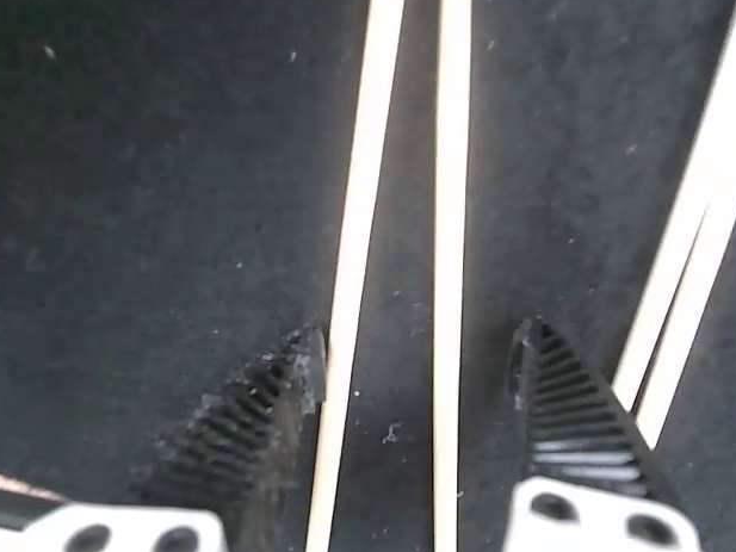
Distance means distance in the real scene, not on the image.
how far away is the point at (179, 485) from the point at (185, 132)
A rough figure will do. -> 0.06 metres
Which sits in front relative to the camera, the point at (185, 132) or the point at (649, 292)? -> the point at (185, 132)
Tell me how far into the scene the point at (682, 203) sits, measured from the camera. A rough figure will do. -> 0.12 metres
What is the distance between the camera and the point at (179, 485)? A rough figure will do. -> 0.08 metres
Checking: how far is the point at (524, 192) from my camera right now? A rough figure will do. -> 0.12 metres
In three-dimensional space, how far apart are the point at (524, 192) and the point at (382, 359)? A rough figure will do. -> 0.05 metres
